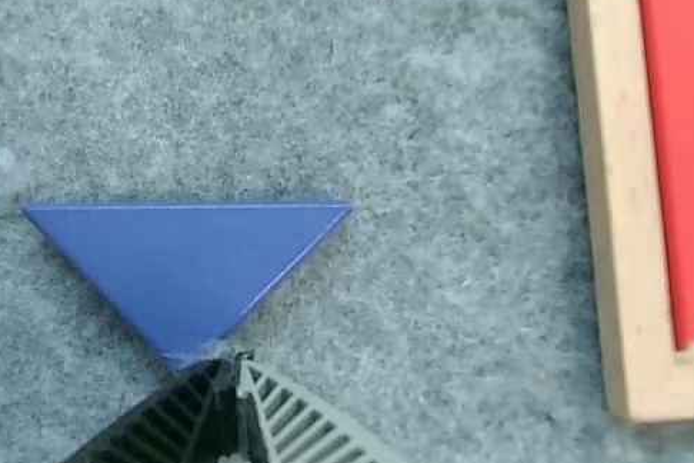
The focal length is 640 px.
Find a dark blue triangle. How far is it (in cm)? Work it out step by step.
Position in the image: (184, 265)
Edges: (187, 201), (188, 364)
Span in the image = √((188 − 187)² + (364 − 201)²) = 163 px
True span ≈ 3.1 cm
Distance = focal length × true span / span in the image = 640 × 3.1 / 163 = 12.2 cm
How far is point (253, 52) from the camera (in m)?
0.128
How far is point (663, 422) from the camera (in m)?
0.122
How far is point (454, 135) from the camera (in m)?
0.126
